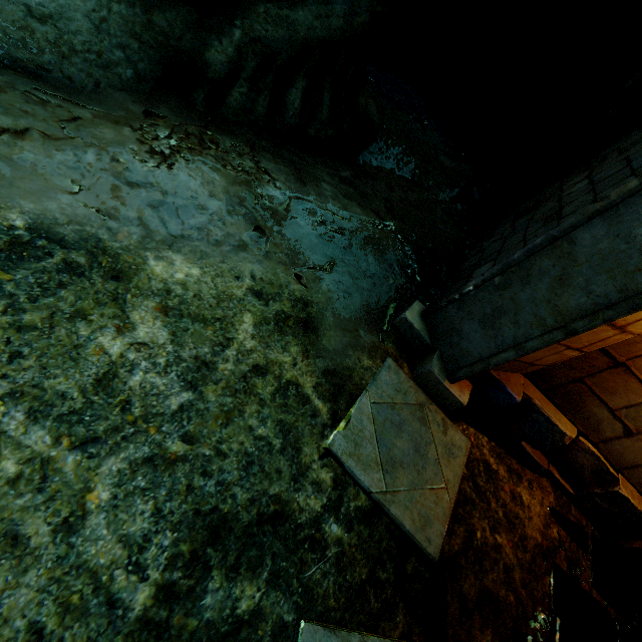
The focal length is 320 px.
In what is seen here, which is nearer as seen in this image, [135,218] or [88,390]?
[88,390]

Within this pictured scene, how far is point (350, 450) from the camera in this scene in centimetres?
230

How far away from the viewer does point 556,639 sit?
8.18ft

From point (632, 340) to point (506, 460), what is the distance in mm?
1508

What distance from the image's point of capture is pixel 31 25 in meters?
2.38

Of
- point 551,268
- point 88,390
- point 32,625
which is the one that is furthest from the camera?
point 551,268

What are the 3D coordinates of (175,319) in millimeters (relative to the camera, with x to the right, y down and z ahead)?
(-973, -10, 2141)

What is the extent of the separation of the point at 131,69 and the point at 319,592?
170 inches

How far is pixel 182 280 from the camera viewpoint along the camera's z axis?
230 centimetres

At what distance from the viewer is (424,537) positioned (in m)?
2.26

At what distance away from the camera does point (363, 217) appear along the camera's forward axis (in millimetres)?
4004

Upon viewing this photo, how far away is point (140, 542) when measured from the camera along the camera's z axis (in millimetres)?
1562

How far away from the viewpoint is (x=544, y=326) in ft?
7.77

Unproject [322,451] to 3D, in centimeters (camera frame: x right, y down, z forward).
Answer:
(1, 91, 223)

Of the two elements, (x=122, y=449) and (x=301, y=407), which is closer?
(x=122, y=449)

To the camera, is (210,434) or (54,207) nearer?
(210,434)

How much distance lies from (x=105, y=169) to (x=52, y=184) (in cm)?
37

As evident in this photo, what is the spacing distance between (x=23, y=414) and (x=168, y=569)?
1.03 metres

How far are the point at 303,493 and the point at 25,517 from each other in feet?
4.47

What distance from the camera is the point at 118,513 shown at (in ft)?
5.14

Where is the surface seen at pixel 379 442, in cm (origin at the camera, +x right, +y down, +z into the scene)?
(45, 93, 246)

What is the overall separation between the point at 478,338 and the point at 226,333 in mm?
2094

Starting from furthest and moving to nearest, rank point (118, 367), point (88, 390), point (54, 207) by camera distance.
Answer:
point (54, 207), point (118, 367), point (88, 390)
